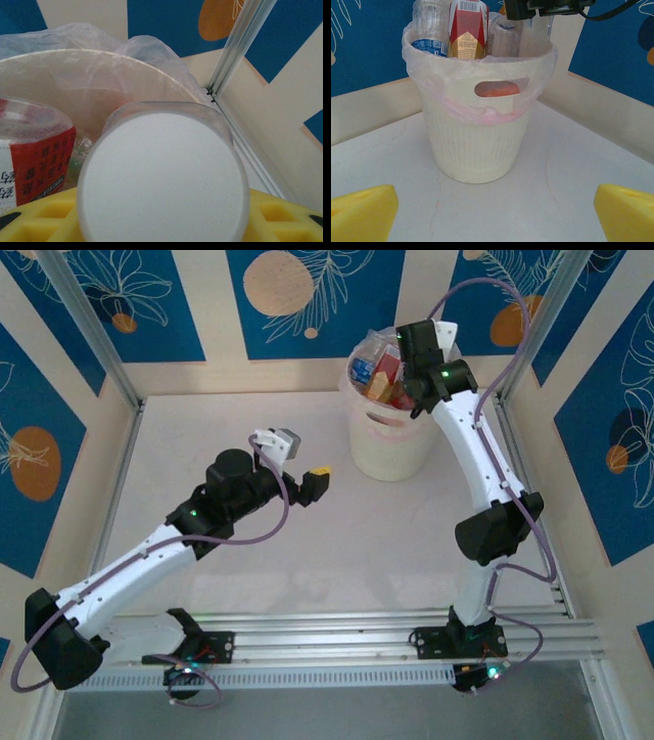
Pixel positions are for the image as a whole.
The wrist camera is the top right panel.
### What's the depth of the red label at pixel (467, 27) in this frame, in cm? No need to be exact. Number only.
31

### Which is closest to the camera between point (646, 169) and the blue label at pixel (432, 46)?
blue label at pixel (432, 46)

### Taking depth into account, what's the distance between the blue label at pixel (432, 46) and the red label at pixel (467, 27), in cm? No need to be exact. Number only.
6

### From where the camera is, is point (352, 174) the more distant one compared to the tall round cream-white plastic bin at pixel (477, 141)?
Yes

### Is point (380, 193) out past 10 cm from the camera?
No

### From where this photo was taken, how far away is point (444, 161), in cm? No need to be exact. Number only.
43

